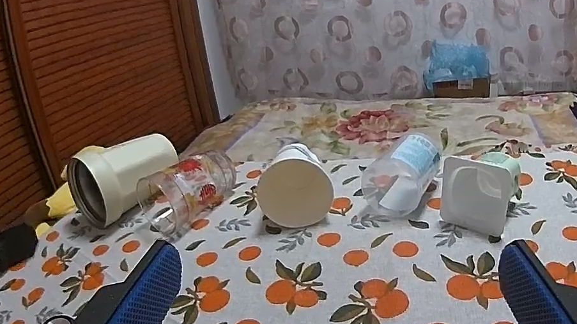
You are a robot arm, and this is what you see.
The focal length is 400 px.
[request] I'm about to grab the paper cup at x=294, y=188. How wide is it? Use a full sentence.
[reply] Side to side, the width of the paper cup at x=294, y=188 is about 7.2 centimetres.
